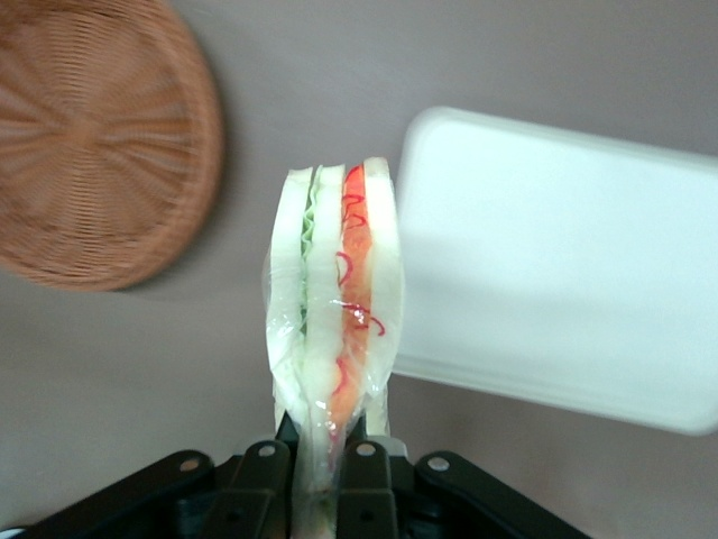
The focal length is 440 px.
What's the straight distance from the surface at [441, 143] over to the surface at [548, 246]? 5.8 inches
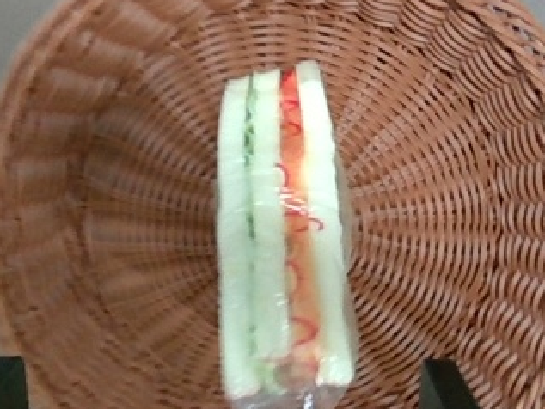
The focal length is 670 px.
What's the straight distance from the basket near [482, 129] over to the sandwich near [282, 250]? 5.6 inches
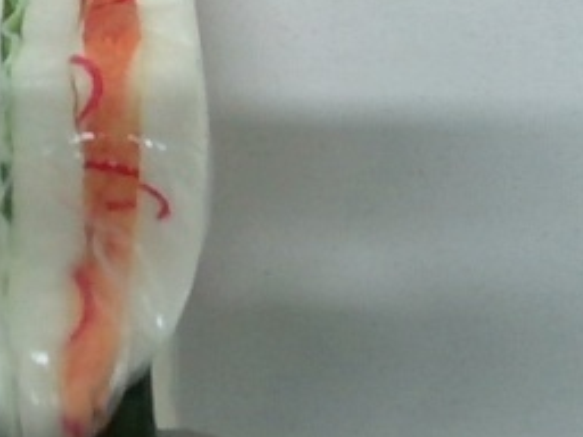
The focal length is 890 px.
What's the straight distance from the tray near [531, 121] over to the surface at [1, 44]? 6.6 inches
